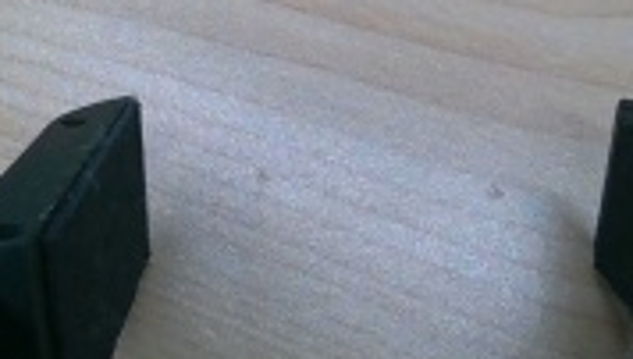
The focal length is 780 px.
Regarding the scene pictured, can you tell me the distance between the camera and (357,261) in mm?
107

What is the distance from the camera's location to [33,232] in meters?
0.06

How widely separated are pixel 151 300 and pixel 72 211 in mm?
38

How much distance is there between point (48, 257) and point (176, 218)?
45 mm

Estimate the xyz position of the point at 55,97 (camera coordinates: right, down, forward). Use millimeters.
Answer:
(-40, -13, 117)

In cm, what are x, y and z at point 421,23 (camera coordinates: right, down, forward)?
(1.7, -2.5, 12.3)

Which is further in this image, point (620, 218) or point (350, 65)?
point (350, 65)

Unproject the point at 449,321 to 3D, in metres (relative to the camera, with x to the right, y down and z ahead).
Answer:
(0.017, 0.019, 0.103)

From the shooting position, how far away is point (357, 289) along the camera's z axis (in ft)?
0.34

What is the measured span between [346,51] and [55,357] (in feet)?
0.23

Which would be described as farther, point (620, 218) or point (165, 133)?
point (165, 133)

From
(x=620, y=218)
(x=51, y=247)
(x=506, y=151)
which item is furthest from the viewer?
(x=506, y=151)

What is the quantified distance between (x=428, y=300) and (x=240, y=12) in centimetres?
5.5

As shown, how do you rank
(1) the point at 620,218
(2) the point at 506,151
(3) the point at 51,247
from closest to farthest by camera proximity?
(3) the point at 51,247
(1) the point at 620,218
(2) the point at 506,151

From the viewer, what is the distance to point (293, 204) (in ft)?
0.36

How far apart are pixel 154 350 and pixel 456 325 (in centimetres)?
3.9

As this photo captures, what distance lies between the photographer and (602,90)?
0.12 metres

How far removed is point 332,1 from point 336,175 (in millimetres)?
31

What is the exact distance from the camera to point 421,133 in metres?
0.12

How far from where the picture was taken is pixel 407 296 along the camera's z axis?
0.10 meters

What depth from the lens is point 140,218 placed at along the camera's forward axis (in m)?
0.09

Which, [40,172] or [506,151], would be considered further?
[506,151]

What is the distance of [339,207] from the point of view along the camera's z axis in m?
0.11
